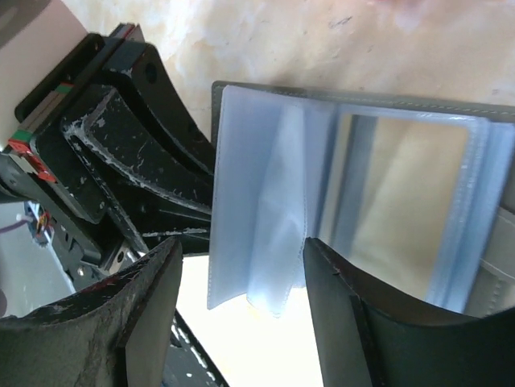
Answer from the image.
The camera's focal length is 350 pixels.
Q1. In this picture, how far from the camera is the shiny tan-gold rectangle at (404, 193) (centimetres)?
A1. 15.5 cm.

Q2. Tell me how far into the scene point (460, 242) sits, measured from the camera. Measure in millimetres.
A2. 141 mm.

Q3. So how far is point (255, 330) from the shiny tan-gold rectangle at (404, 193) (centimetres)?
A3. 12.9 cm.

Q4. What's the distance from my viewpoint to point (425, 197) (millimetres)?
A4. 149 mm.

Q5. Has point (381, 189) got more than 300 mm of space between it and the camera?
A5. No.

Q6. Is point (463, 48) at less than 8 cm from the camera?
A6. No.

